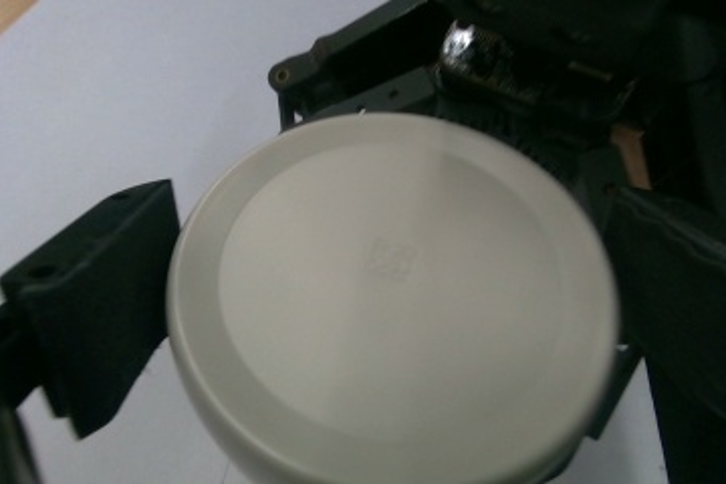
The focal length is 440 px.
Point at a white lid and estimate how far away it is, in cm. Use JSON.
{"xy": [390, 295], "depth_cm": 7.3}
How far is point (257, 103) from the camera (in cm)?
33.9
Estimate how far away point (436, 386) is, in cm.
6.5
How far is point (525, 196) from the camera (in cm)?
8.3
